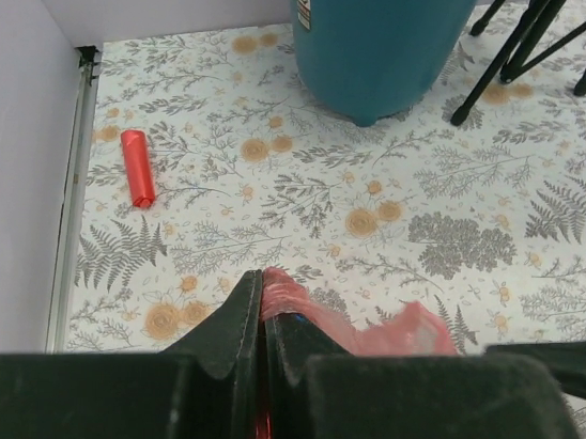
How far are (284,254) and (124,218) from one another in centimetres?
22.5

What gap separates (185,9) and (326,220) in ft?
1.345

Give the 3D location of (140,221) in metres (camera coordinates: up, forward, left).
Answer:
(-0.003, 0.556, 0.206)

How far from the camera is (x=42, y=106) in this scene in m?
0.580

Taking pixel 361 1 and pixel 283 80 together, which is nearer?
pixel 361 1

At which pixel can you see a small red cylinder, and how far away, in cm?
[137, 165], 56.5 cm

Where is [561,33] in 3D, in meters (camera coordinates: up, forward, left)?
(0.288, 0.677, -0.415)

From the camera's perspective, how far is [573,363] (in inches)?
4.51

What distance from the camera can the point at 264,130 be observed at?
612mm

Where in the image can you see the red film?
[286, 296]

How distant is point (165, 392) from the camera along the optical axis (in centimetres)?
3.1

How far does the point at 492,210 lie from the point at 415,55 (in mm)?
224

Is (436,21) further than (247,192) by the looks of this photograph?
No

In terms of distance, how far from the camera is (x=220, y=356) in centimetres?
7.5

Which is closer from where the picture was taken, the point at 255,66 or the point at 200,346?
the point at 200,346

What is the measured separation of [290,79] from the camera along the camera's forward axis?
25.58 inches

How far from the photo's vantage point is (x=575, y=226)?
545mm

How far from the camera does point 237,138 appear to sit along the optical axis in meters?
0.607

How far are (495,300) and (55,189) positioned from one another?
2.004ft
